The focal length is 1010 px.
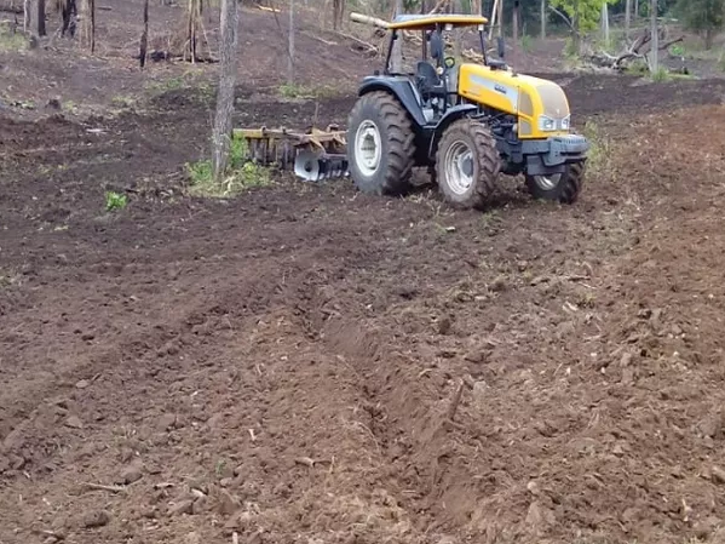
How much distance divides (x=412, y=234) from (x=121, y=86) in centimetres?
1329

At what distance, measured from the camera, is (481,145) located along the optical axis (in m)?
10.0

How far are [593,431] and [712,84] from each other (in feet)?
79.6

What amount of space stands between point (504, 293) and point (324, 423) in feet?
8.93

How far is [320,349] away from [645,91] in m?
21.3

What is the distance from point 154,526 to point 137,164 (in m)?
8.88

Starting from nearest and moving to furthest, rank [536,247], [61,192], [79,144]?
[536,247] → [61,192] → [79,144]

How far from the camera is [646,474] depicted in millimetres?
5176

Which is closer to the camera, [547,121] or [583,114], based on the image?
[547,121]

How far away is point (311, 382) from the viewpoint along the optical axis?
20.3ft

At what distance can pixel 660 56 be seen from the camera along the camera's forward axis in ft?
139

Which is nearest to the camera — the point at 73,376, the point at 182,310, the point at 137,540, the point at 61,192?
the point at 137,540

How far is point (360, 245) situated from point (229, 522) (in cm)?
473

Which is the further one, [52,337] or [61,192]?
[61,192]

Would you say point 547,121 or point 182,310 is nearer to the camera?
point 182,310

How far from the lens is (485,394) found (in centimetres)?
613

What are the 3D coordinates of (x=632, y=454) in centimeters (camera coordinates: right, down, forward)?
(140, 95, 534)

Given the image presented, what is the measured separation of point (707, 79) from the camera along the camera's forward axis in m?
29.9

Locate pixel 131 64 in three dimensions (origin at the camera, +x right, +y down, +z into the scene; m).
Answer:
(-5.71, -5.11, 24.52)

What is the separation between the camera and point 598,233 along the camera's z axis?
9.84 meters

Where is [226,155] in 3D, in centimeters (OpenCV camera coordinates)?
(-161, -138, 1186)

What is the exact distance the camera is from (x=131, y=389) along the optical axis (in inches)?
240

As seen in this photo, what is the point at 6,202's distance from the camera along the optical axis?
34.1ft
